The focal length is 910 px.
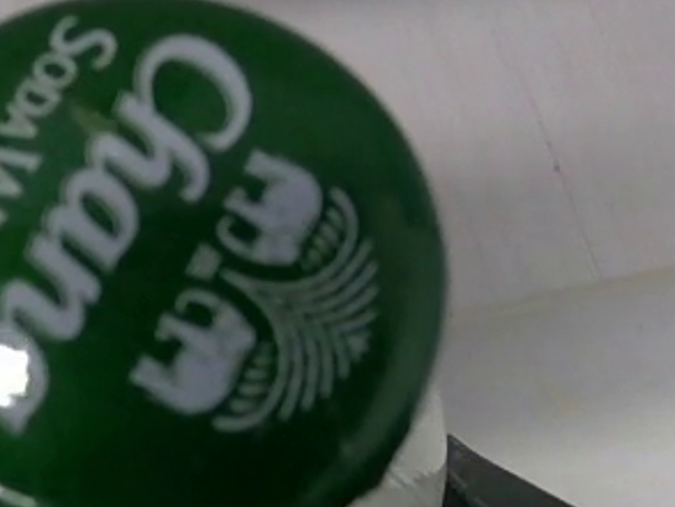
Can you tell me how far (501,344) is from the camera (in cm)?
35.2

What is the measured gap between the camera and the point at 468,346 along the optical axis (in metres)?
0.349

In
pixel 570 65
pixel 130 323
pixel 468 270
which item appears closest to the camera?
pixel 130 323

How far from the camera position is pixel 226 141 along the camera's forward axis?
7.8 cm

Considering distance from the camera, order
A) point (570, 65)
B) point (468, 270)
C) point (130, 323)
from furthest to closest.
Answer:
point (570, 65) > point (468, 270) > point (130, 323)

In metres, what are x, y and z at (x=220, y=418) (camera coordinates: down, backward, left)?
(0.014, -0.073, 0.010)

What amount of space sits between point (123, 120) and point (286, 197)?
0.052 feet

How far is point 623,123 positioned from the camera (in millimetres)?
321

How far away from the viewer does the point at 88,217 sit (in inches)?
2.92

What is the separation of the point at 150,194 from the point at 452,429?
0.902 feet

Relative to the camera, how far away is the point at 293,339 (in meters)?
0.076

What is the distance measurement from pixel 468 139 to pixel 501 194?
0.021 metres

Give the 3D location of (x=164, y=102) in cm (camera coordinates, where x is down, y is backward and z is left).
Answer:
(-1.3, -7.9, 1.5)

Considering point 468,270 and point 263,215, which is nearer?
point 263,215

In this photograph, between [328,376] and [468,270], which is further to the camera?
[468,270]

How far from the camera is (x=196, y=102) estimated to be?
0.260 ft

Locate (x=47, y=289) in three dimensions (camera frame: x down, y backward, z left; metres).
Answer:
(0.003, -0.072, 0.024)

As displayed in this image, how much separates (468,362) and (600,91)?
0.346ft

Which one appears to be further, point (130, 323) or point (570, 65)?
point (570, 65)

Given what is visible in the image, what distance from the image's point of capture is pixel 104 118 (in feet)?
0.253

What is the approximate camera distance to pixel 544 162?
1.011ft

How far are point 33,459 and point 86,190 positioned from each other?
0.075 ft

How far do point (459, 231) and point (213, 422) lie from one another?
8.86 inches
